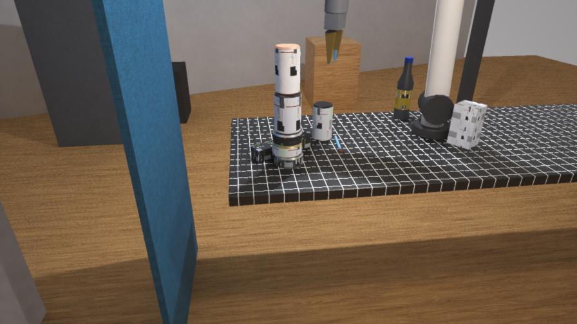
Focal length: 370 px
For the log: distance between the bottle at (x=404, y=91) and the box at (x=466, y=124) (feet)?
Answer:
approximately 1.0 ft
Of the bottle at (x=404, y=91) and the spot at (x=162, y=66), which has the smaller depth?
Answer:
the spot at (x=162, y=66)
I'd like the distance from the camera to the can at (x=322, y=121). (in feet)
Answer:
approximately 3.9 ft
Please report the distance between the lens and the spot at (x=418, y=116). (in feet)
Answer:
approximately 4.8 ft
